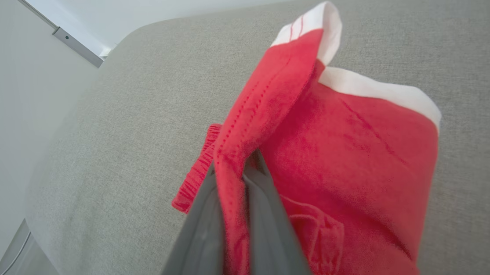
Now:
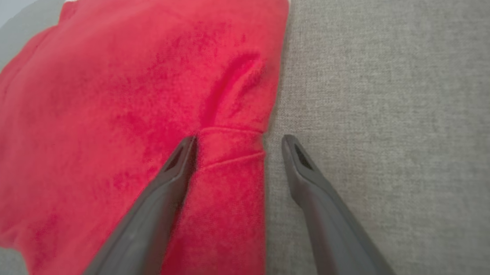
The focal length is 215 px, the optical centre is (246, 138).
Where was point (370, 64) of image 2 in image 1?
[454, 209]
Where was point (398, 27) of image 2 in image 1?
[485, 182]
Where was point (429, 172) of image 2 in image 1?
out of view
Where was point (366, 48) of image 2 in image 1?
[453, 193]
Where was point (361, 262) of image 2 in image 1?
on the gripper
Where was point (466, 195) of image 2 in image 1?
out of view
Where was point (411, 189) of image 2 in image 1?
out of view
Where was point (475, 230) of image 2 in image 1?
out of view
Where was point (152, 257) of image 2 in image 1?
on the gripper
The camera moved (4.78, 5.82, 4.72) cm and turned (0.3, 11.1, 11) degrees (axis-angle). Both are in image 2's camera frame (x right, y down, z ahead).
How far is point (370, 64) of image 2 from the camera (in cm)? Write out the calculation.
In image 1: (454, 209)
Lens distortion: too large to triangulate
Depth ≈ 10.3 cm
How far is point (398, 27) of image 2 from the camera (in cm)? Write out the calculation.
In image 1: (485, 182)
Lens distortion: too large to triangulate
Depth ≈ 10.6 cm
